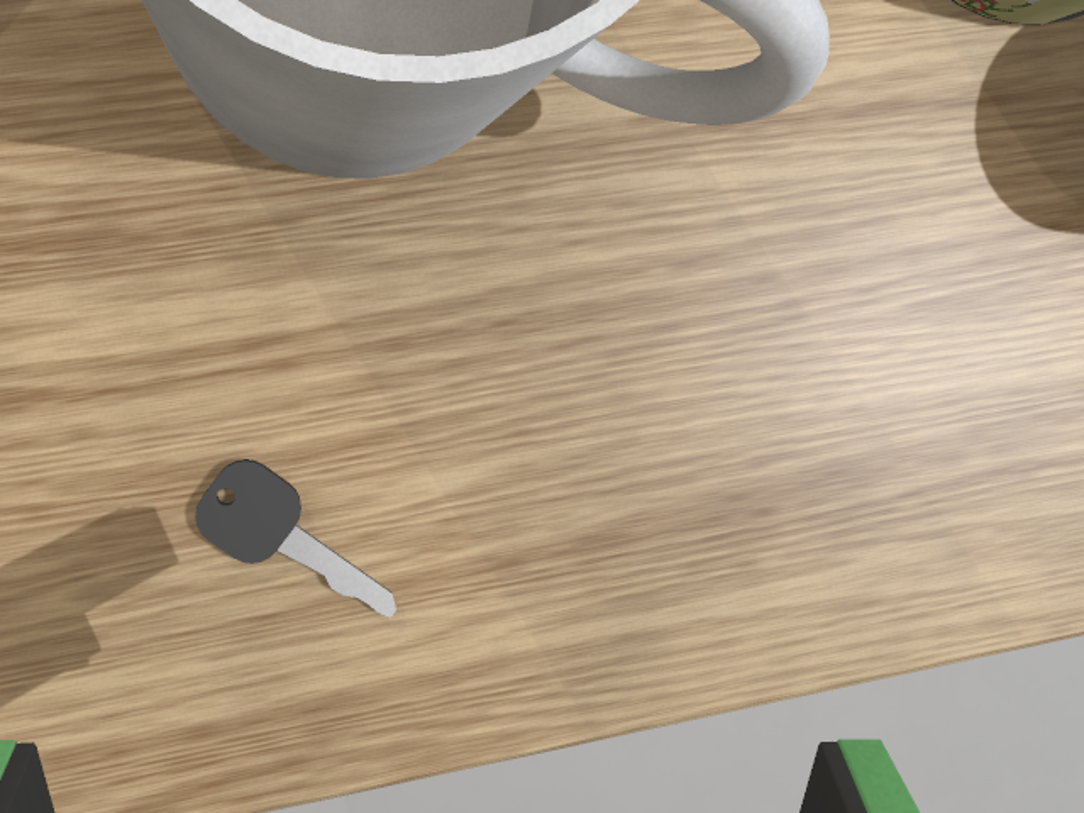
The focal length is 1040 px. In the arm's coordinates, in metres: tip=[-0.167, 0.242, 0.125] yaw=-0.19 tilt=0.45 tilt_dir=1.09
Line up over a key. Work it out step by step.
Key: pixel (275, 529)
Spot straight below the gripper: (361, 539)
Offset right in the picture ≈ -0.019 m
Offset up in the picture ≈ 0.004 m
Picture right, in the arm's axes = (cos(yaw), sin(yaw)) = (cos(-0.19), sin(-0.19)) = (0.982, -0.189)
Picture up, in the arm's axes = (-sin(yaw), cos(yaw)) = (0.189, 0.982)
Move = offset right × picture right + offset up × picture up = -0.019 × (0.982, -0.189) + 0.004 × (0.189, 0.982) = (-0.018, 0.008) m
Goal = tip + move = (-0.167, 0.242) + (-0.018, 0.008) = (-0.185, 0.250) m
Length of the move = √((-0.018)² + 0.008²) = 0.01970 m
Already lined up (within 0.02 m)? 0.01970 < 0.02, so yes
